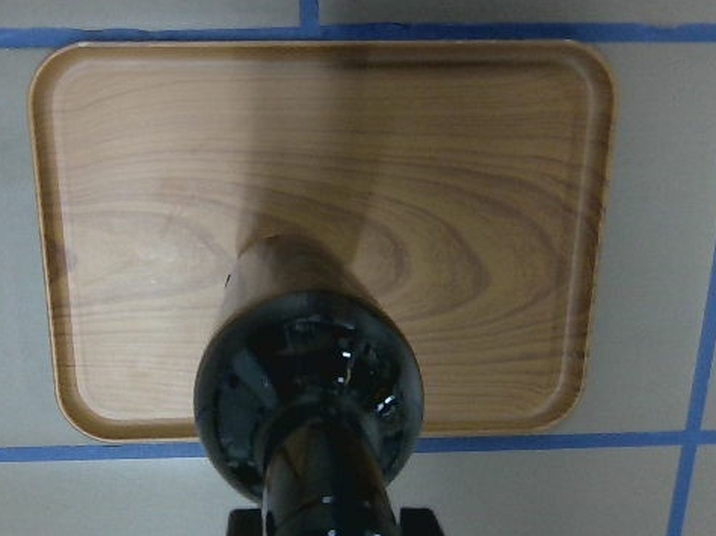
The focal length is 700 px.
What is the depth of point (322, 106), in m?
0.372
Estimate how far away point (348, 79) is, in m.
0.369
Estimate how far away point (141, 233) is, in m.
0.386
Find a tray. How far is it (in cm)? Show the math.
Position in the image: (444, 163)
Opposite edges: (43, 243), (599, 234)
Apparent span = √((599 - 43)² + (243 - 234)²) = 556 px
Real span ≈ 31.2 cm
Depth = focal length × real span / apparent span = 700 × 31.2 / 556 = 39.3 cm
